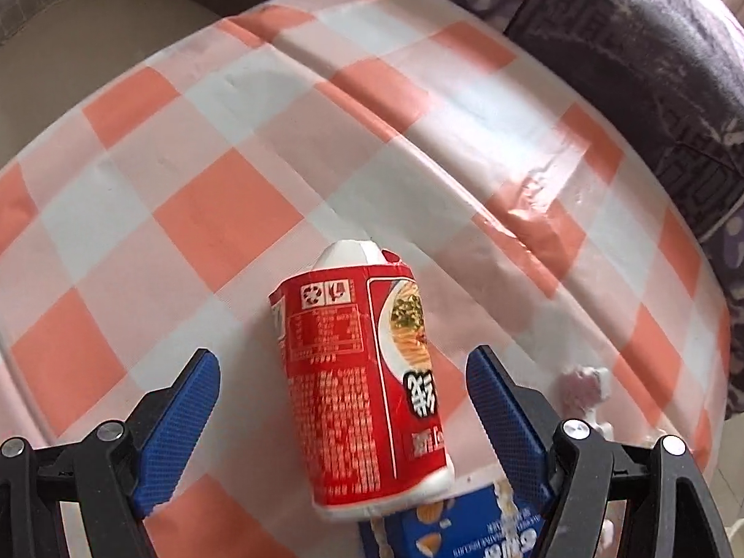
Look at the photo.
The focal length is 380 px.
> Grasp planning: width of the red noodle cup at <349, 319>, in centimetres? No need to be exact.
approx. 5 cm
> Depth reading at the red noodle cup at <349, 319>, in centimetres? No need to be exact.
approx. 13 cm
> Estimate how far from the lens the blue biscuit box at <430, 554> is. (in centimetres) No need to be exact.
approx. 11 cm
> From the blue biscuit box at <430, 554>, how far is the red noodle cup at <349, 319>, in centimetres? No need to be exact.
approx. 10 cm
